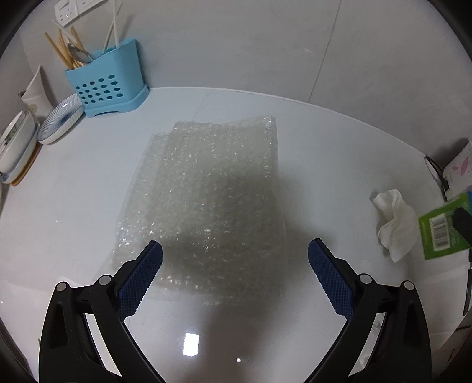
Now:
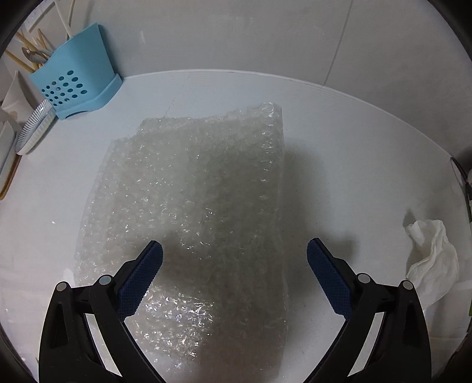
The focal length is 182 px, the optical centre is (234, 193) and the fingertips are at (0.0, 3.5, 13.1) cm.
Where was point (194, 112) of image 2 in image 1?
[214, 119]
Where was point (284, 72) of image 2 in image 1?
[279, 93]
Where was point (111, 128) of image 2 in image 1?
[147, 128]
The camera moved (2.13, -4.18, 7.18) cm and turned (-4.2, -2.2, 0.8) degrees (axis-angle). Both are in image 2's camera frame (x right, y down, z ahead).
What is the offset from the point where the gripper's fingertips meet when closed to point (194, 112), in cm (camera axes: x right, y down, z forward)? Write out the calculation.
Match in image 1: (214, 119)
Lens distortion: too large to triangulate
Depth by eye ~ 18.1 cm
Right of the camera ~ -4.3 cm
Down from the camera ~ -8.9 cm
From the fingertips = (right, down, depth) - fingertips = (-4.3, -8.9, 18.1) - (0.0, 3.5, 13.1) = (-4.3, -12.4, 5.0) cm
If I closed now, would that point be between the fingertips? no
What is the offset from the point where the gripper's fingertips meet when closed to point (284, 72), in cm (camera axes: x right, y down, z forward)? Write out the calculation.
Match in image 1: (279, 93)
Lens distortion: too large to triangulate
Depth by eye ~ 20.2 cm
Right of the camera ~ 6.9 cm
Down from the camera ~ -16.7 cm
From the fingertips = (right, down, depth) - fingertips = (6.9, -16.7, 20.2) - (0.0, 3.5, 13.1) = (6.9, -20.2, 7.1) cm
If I closed now, would that point be between the fingertips? no
